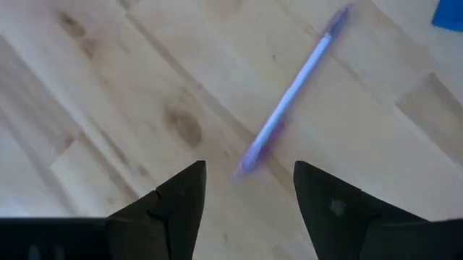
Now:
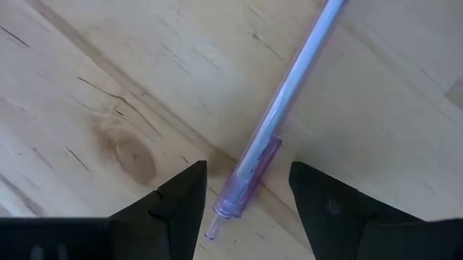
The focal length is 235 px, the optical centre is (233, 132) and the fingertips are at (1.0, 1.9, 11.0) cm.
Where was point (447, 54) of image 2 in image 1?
[397, 80]
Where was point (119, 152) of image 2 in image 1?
[178, 124]
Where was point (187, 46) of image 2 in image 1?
[229, 61]
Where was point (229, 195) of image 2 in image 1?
[248, 157]
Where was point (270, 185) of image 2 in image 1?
[275, 154]
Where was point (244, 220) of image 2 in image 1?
[256, 175]
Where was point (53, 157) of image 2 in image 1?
[137, 123]
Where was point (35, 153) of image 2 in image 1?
[127, 120]
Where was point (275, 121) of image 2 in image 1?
[282, 113]
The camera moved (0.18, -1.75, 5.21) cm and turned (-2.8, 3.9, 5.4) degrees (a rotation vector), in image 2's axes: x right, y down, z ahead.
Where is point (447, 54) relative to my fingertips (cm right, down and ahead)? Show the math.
Same point in image 1: (397, 80)
Lens distortion: small
Without the rotation = (397, 80) rotated by (2.8, -3.9, -5.4) degrees = (370, 56)
Parallax in x = 370 - 447 = -77 px
Pixels from centre = 370 - 233 = 137 px
Depth = (focal length * move right - pixels from centre * move ahead) / parallax = (235 * 0.18 - 137 * 5.21) / (-77) = (42.3 - 713.77) / (-77) = -671.47 / (-77) = 8.7 cm
Right of the camera = (x - centre x) * depth / focal length = (447 - 233) * 8.7 / 235 = 7.9 cm
Down from the camera = (y - centre y) * depth / focal length = (54 - 132) * 8.7 / 235 = -2.9 cm
From the fingertips = (right, down, depth) - fingertips = (7.9, -2.9, 8.7) - (1.0, 1.9, 11.0) = (6.9, -4.8, -2.3) cm
Between the fingers? no
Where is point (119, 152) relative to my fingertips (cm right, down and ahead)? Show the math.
Same point in image 1: (178, 124)
Lens distortion: small
Without the rotation = (178, 124) rotated by (2.8, -3.9, -5.4) degrees = (160, 118)
Parallax in x = 160 - 119 = 41 px
Pixels from centre = 160 - 233 = -73 px
Depth = (focal length * move right - pixels from centre * move ahead) / parallax = (235 * 0.18 - (-73) * 5.21) / 41 = (42.3 - (-380.33)) / 41 = 422.63 / 41 = 10.3 cm
Right of the camera = (x - centre x) * depth / focal length = (119 - 233) * 10.3 / 235 = -5.0 cm
Down from the camera = (y - centre y) * depth / focal length = (152 - 132) * 10.3 / 235 = 0.9 cm
From the fingertips = (right, down, depth) - fingertips = (-5.0, 0.9, 10.3) - (1.0, 1.9, 11.0) = (-6.0, -1.0, -0.7) cm
Between the fingers? no
